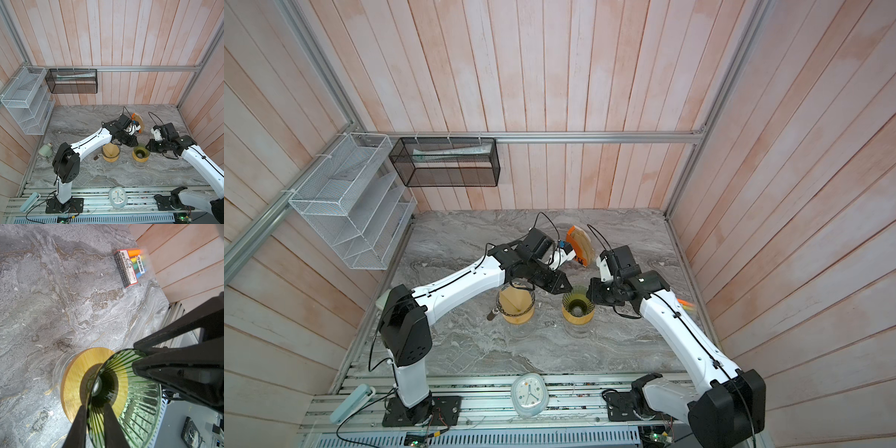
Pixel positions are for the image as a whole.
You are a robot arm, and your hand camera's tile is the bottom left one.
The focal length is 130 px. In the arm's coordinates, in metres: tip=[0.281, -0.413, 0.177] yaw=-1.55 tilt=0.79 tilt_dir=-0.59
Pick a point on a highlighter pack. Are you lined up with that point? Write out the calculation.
Highlighter pack: pixel (130, 266)
Spot straight below the gripper: (69, 394)
Gap right in the picture ≈ 0.200 m
Gap up in the picture ≈ 0.280 m
Picture right, in the arm's axes = (cos(yaw), sin(yaw)) = (cos(-1.55), sin(-1.55)) = (0.021, -1.000)
Picture up, in the arm's axes = (-sin(yaw), cos(yaw)) = (1.000, 0.021)
Move = gap right * picture right + gap up * picture up = 0.200 * (0.021, -1.000) + 0.280 * (1.000, 0.021) = (0.284, -0.194) m
Target = tip + move = (0.281, -0.413) + (0.284, -0.194) = (0.565, -0.607) m
Length of the move = sqrt(0.284^2 + (-0.194)^2) = 0.344 m
Lined up (within 0.02 m)? 0.344 >= 0.02, so no
